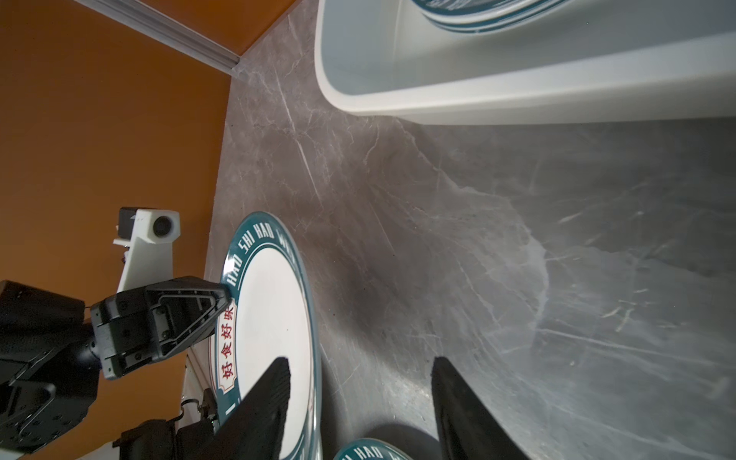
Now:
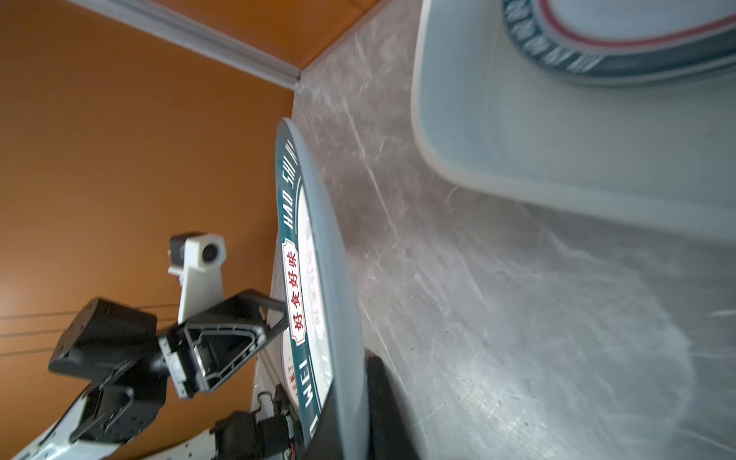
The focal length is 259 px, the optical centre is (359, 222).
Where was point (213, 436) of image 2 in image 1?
[117, 449]
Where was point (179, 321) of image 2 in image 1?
moved
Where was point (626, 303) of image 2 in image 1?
[501, 227]
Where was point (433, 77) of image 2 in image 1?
[335, 21]
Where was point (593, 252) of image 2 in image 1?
[477, 186]
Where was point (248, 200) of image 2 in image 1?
[176, 188]
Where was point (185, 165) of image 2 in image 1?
[96, 145]
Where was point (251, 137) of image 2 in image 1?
[181, 119]
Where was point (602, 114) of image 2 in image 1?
[480, 61]
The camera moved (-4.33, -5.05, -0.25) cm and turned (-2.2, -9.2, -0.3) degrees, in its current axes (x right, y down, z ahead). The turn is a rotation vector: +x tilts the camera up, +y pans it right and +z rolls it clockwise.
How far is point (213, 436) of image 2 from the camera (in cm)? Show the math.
Same point in image 1: (117, 449)
Lens distortion: small, but non-square pixels can throw off triangulation
Estimated depth ≈ 46.1 cm
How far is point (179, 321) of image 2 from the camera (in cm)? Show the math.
Same point in image 1: it moved, so can't triangulate
Estimated depth ≈ 25.8 cm
